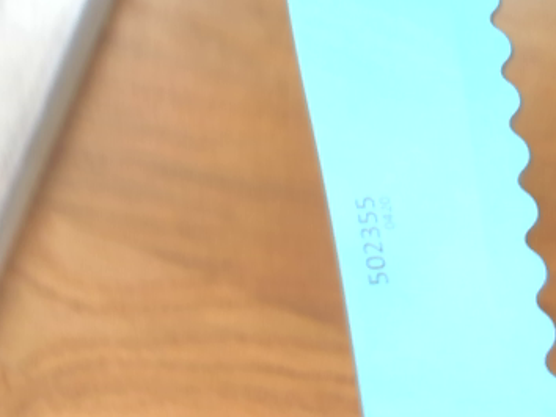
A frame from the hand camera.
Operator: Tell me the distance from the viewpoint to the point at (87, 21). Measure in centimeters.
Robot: approximately 22.5 cm
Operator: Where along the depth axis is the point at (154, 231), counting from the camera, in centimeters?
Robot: approximately 22.9 cm
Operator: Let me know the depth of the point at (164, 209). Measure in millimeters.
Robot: approximately 230 mm
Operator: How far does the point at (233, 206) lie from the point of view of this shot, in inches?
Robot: approximately 9.1 in
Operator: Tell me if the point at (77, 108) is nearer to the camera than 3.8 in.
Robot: no
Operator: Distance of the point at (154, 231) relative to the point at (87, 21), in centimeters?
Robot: approximately 5.3 cm
